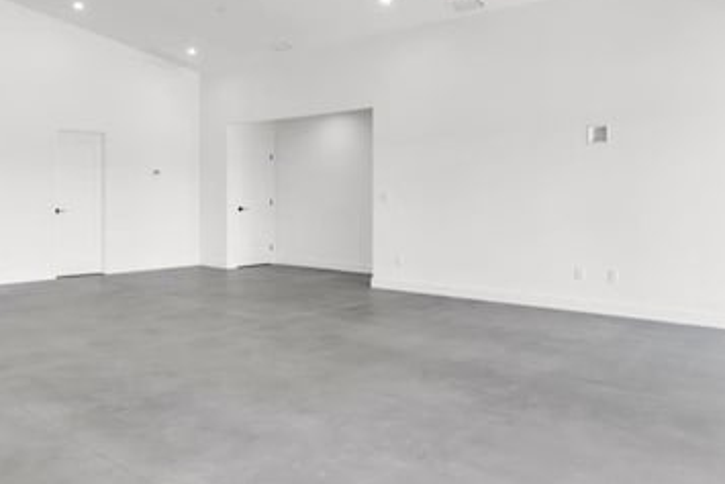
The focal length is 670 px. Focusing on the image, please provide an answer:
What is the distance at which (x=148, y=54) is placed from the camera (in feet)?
33.6

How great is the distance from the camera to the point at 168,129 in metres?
10.7

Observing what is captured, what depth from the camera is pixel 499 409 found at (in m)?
4.01

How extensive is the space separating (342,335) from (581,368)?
197cm

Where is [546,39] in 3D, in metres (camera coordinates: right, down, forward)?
(1.95, -2.18, 7.32)

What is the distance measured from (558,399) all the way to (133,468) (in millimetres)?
2551

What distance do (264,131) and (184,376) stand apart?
7.35 m

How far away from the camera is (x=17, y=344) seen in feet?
17.3

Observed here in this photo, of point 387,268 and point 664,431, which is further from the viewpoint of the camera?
point 387,268

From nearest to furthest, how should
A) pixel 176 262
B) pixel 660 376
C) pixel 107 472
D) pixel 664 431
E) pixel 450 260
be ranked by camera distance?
pixel 107 472 < pixel 664 431 < pixel 660 376 < pixel 450 260 < pixel 176 262

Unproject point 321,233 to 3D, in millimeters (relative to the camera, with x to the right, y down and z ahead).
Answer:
(-704, -145, 10987)

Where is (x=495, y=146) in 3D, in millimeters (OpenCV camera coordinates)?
(1483, -1105, 7762)

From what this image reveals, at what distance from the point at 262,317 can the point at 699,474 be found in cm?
431

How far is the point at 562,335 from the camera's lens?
6.08 metres

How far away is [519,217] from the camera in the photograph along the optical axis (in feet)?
25.1

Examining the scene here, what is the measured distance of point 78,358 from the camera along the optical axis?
16.1 ft

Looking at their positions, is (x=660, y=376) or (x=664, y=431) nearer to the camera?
(x=664, y=431)

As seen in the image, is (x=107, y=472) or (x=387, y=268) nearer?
(x=107, y=472)

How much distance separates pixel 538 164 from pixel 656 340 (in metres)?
2.31

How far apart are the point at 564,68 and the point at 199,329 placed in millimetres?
4637

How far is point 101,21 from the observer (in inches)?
354

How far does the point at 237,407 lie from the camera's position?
12.8 ft

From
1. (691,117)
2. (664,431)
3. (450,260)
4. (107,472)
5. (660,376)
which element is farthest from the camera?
(450,260)
